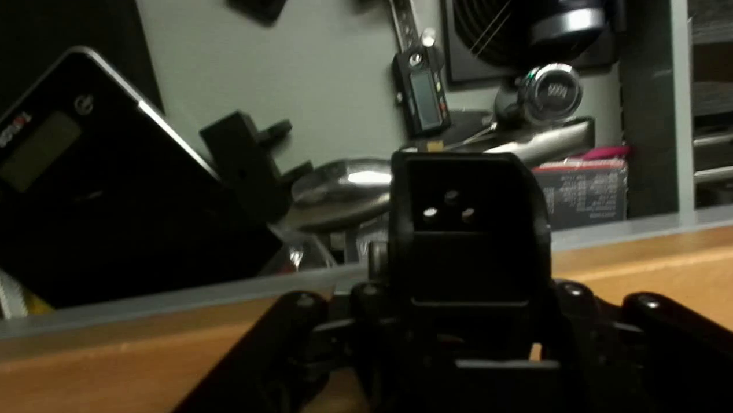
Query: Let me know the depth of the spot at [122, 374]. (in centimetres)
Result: 19.0 centimetres.
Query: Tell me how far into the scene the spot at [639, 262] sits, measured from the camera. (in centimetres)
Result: 19.3 centimetres.
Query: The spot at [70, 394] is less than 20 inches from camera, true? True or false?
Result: True.
